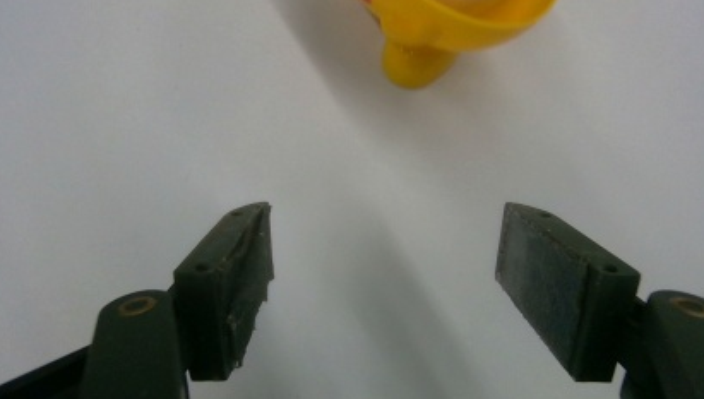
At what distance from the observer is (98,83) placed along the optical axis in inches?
6.43

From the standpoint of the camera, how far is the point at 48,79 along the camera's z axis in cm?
16.2

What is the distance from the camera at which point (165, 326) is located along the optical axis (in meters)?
0.06

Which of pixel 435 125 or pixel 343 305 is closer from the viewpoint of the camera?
pixel 343 305

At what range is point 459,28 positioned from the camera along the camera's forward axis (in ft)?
0.43

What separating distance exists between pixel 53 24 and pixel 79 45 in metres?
0.02

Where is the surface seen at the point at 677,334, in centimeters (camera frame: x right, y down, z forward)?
(5.1, 2.1, 5.8)

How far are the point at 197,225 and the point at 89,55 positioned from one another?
9.6 centimetres

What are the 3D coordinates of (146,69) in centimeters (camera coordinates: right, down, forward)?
(-9.3, -5.9, 16.7)

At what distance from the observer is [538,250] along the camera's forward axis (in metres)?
0.08

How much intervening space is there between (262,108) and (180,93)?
0.122 ft

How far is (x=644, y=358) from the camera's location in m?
0.06

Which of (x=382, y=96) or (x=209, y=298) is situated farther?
(x=382, y=96)

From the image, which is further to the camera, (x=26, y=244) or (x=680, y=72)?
(x=680, y=72)

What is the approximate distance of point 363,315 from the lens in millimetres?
145

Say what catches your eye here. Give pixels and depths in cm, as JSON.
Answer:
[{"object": "bowl", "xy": [454, 31], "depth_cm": 13.2}]

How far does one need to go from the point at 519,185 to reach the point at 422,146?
4.7 centimetres

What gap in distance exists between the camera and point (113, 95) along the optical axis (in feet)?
0.53
